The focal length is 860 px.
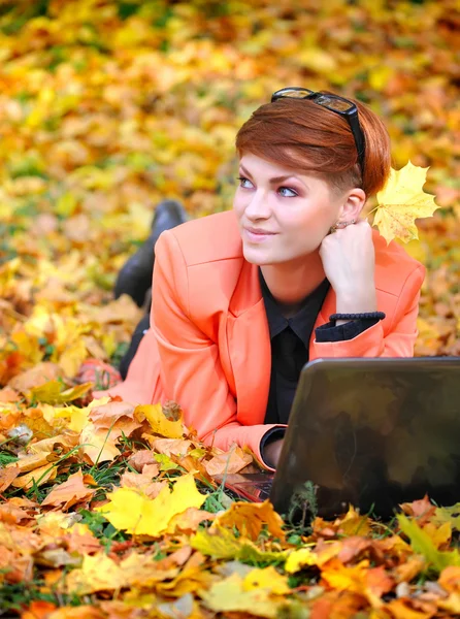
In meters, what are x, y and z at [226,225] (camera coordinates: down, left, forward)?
(-0.25, 0.01, 2.53)

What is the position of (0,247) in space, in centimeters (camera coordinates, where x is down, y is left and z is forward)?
(-33, 123, 459)

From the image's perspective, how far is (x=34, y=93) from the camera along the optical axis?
6320mm

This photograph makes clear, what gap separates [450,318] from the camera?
12.6 feet

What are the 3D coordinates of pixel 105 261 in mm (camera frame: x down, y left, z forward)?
(-261, 677, 4664)

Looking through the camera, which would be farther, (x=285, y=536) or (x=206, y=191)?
(x=206, y=191)

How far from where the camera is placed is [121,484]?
223 cm

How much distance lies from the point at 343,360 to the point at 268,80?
15.5ft

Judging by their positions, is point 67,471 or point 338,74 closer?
point 67,471

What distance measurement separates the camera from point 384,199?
2412mm

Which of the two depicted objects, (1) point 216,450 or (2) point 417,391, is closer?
(2) point 417,391

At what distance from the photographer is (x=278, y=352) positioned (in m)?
2.57

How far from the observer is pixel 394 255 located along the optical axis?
251 centimetres

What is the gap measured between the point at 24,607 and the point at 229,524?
50 cm

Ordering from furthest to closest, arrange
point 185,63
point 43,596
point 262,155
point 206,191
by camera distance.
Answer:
point 185,63 → point 206,191 → point 262,155 → point 43,596

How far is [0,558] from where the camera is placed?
1.85 metres

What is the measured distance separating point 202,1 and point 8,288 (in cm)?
412

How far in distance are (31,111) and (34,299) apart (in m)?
2.52

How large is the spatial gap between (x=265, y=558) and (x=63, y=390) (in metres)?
1.47

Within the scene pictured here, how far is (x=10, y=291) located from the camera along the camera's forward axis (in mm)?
4008

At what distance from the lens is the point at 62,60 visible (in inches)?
264

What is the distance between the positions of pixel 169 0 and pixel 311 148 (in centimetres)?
557

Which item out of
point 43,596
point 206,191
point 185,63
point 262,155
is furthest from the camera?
point 185,63
